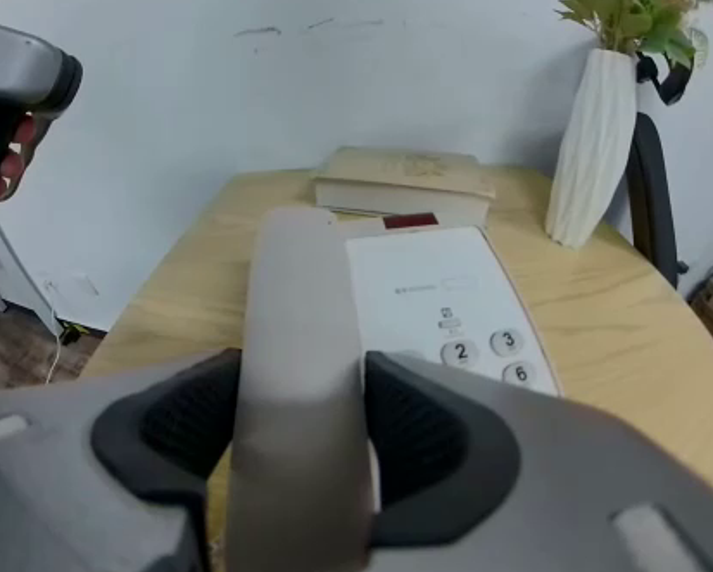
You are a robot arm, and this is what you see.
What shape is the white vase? Tall and narrow, with ridged sides
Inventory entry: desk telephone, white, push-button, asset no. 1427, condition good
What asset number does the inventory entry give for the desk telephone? 1427
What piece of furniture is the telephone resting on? A light wooden table
From the viewpoint of this shot, is the grey handset near column 299, row 301 under 20 cm away? Return a boolean. True
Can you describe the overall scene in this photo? A gripper is closing on the pale handset of a desk telephone on a light wooden table. Behind the phone is a thick, pale book-like object, and a white vase with greenery stands to the right. A plain, light wall with a few dark scuffs is in the background.
How far is it from the spot at pixel column 71, row 192 over to the grey handset near column 299, row 301? Give it in cm. Answer in a sentence. The spot at pixel column 71, row 192 and the grey handset near column 299, row 301 are 82.0 cm apart.
